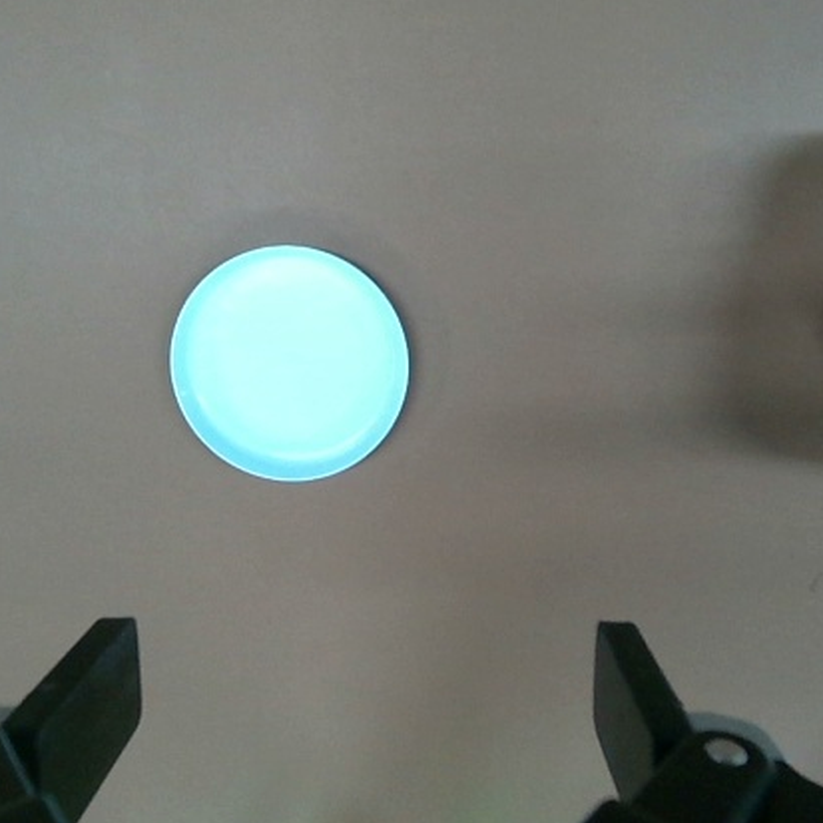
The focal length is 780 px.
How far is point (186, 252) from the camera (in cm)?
60.5
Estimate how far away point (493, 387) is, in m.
0.621
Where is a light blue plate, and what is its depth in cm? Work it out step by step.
Position in the image: (291, 349)
Endpoints: (205, 278), (374, 448)
Size in the image = √((374 − 205)² + (448 − 278)²) = 240 px
Real size ≈ 18.6 cm
Depth = focal length × real size ÷ size in the image = 780 × 18.6 ÷ 240 = 60.5 cm
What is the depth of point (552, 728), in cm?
67.6
